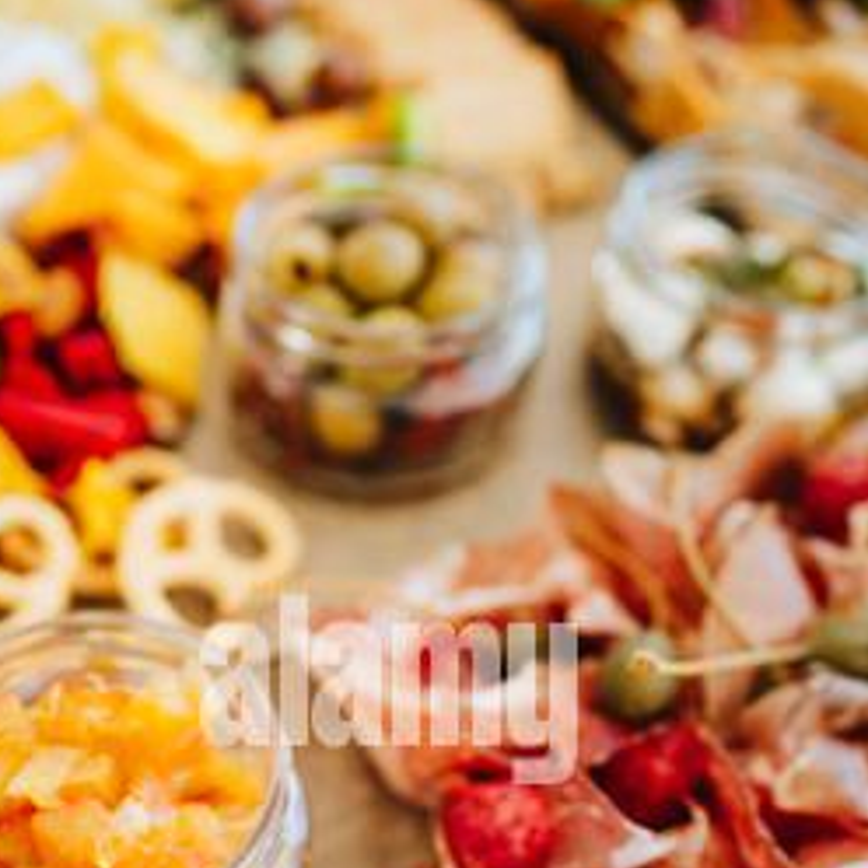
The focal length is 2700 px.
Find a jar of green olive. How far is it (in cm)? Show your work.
Pixel: (379, 323)
Edge pixels: (299, 481), (460, 173)
Apparent size = √((460 - 299)² + (481 - 173)²) = 348 px
Real size ≈ 7.7 cm
Depth = focal length × real size / apparent size = 2700 × 7.7 / 348 = 59.7 cm
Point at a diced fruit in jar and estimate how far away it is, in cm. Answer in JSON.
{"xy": [92, 803], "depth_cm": 47.7}
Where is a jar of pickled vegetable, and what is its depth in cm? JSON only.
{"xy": [85, 831], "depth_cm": 47.3}
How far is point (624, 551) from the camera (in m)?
0.564
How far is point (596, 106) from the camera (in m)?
0.722
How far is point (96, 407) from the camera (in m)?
0.600
